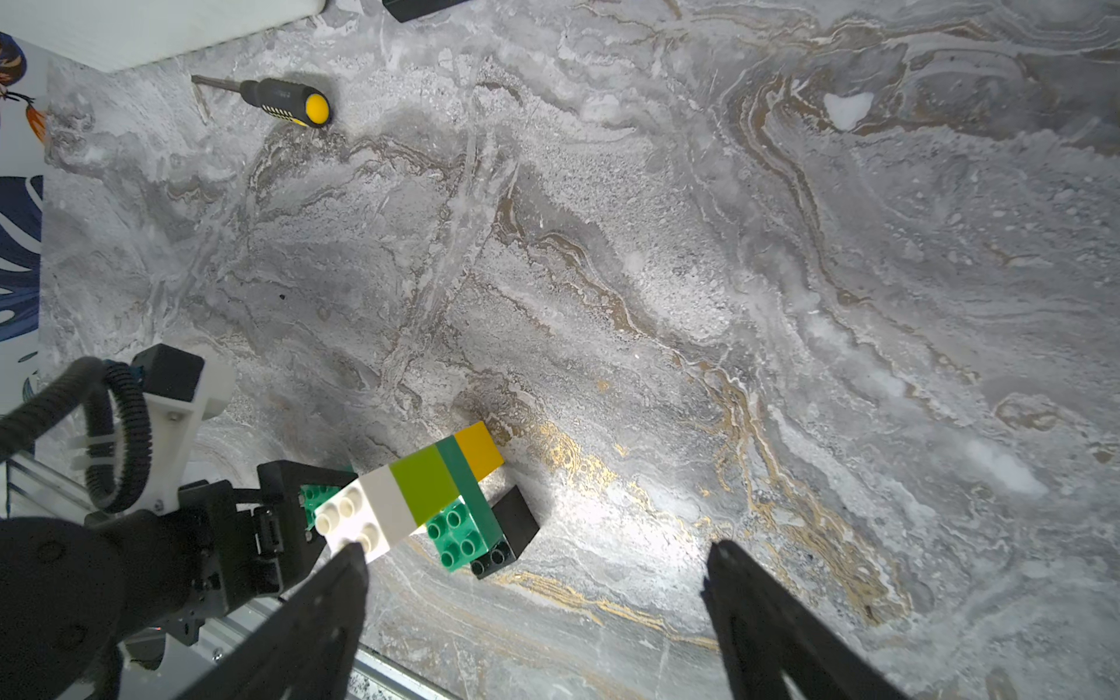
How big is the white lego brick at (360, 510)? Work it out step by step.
True span ≈ 3.2 cm
Endpoints: (344, 486), (387, 551)
Span in pixels = √((387 − 344)² + (551 − 486)²) = 78 px
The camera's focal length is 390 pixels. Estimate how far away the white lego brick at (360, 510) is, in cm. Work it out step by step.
Distance from the camera = focal length × true span / span in pixels = 390 × 3.2 / 78 = 16.0 cm
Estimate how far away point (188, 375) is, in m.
0.24
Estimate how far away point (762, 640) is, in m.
0.07
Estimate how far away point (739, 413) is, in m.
0.22
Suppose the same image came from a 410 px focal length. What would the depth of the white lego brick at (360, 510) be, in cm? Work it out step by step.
Distance from the camera = focal length × true span / span in pixels = 410 × 3.2 / 78 = 16.8 cm
